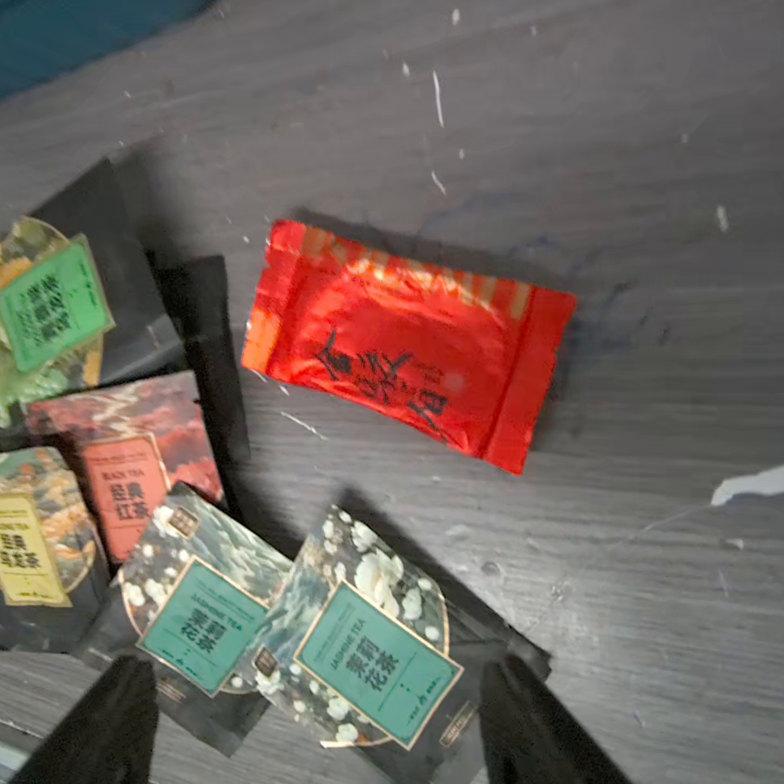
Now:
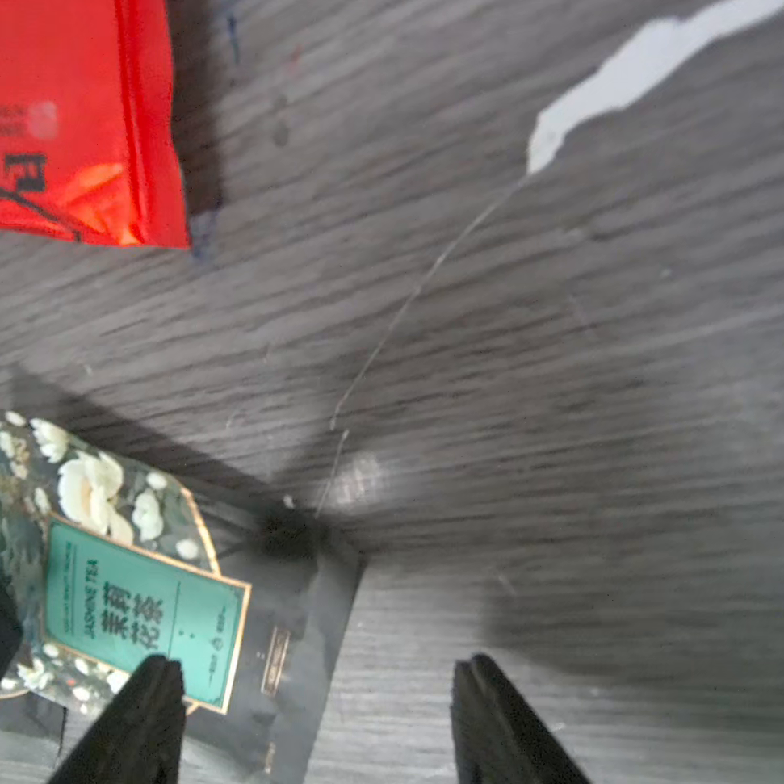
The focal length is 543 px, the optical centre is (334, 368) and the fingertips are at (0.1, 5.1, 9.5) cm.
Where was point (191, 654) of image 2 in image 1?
[401, 701]
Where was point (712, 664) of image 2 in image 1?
out of view
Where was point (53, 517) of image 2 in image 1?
[345, 584]
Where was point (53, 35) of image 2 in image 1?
[478, 349]
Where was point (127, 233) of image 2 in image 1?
[480, 453]
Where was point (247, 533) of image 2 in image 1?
[474, 635]
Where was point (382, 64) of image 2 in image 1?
[646, 424]
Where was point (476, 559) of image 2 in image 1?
[622, 696]
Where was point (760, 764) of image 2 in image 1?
out of view
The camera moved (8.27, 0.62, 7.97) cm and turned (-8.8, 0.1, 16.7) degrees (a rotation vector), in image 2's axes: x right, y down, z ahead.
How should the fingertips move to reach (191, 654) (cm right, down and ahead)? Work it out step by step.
Same point in image 1: (401, 701)
Lens distortion: small
Corrected for the turn = (401, 701) rotated by (8.8, -0.1, -16.7) degrees = (470, 567)
Disparity in x = 470 − 191 = 279 px
Pixels from centre = 470 − 334 = 136 px
Depth = (focal length × move right − pixels from centre × move ahead) ÷ disparity = (543 × 8.27 − 136 × 7.97) ÷ 279 = (4490.61 − 1083.92) ÷ 279 = 3406.69 ÷ 279 = 12.2 cm
Right of the camera ≈ -3.2 cm
Down from the camera ≈ 6.0 cm
Offset = (right, down, depth) − fingertips = (-3.2, 6.0, 12.2) − (0.1, 5.1, 9.5) = (-3.3, 0.9, 2.7) cm
Would closing now pinch that exact spot? no
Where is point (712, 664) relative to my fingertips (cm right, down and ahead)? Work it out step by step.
Same point in image 1: out of view, so can't triangulate
Depth by eye ≈ 8.9 cm
Right of the camera ≈ 6.2 cm
Down from the camera ≈ 4.6 cm
Offset = (right, down, depth) − fingertips = (6.2, 4.6, 8.9) − (0.1, 5.1, 9.5) = (6.1, -0.5, -0.6) cm
Would closing now pinch that exact spot? no
